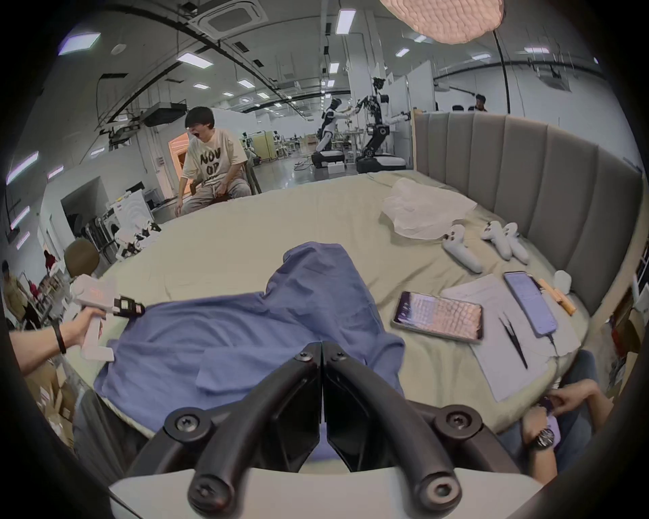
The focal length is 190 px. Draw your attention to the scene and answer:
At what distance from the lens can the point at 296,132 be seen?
5831 mm

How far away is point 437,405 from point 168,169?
8719 mm

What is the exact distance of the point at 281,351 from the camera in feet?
0.83

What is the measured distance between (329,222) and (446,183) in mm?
614

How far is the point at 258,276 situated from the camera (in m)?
0.42

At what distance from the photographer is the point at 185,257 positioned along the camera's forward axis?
559 millimetres

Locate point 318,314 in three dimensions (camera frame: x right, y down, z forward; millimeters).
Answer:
(-10, 85, 293)

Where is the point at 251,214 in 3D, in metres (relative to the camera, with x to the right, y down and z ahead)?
(-0.310, -0.192, 0.758)

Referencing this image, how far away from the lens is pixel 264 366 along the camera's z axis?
0.23 meters

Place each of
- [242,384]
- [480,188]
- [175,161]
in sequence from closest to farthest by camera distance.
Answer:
[242,384] → [480,188] → [175,161]

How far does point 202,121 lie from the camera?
3.192 feet

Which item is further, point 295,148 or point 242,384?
point 295,148

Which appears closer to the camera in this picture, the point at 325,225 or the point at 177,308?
the point at 177,308

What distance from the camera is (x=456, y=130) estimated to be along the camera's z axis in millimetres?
535

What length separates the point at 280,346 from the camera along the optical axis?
0.27m

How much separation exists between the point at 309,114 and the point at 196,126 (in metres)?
6.54

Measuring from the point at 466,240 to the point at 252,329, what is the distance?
1.754 ft

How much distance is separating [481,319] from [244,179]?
172.1 centimetres

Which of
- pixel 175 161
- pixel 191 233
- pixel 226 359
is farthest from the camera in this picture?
pixel 175 161

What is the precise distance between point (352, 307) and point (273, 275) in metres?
0.19

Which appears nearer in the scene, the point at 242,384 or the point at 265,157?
the point at 242,384

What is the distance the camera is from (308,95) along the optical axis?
213.47 inches

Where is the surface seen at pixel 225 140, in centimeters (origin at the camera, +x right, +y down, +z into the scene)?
(-79.7, -96.7, 122.0)
